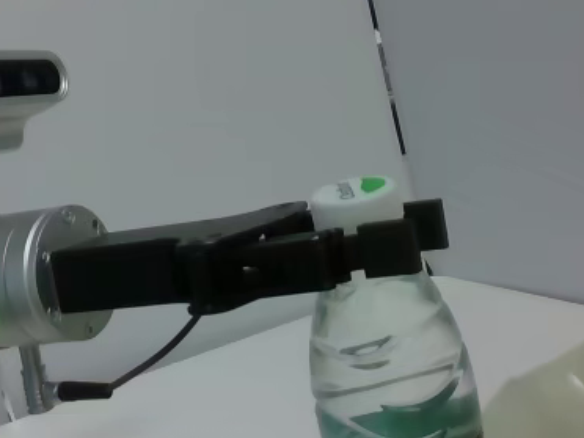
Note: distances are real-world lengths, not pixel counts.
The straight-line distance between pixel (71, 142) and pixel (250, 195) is 6.6 inches.
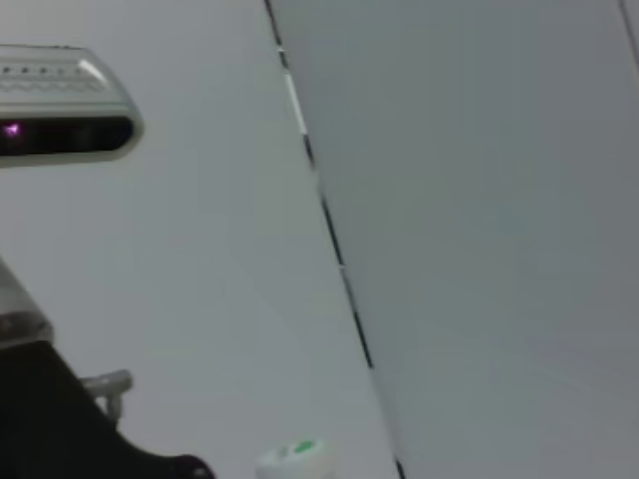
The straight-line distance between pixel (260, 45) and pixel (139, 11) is 4.5 inches.
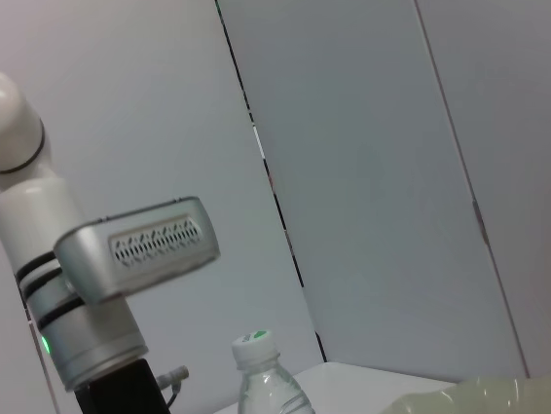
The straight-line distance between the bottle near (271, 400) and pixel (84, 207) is 21.4 inches.
